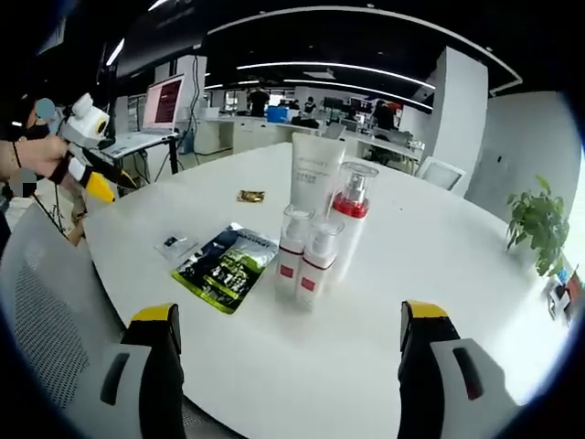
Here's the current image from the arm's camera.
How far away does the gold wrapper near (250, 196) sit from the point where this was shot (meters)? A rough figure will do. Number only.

0.48

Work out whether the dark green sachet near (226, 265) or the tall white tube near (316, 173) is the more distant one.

dark green sachet

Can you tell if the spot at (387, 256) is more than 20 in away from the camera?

no

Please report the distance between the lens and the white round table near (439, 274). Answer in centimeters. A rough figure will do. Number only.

29

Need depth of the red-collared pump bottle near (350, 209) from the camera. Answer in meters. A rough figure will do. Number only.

0.19

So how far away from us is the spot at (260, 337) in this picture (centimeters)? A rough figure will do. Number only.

19

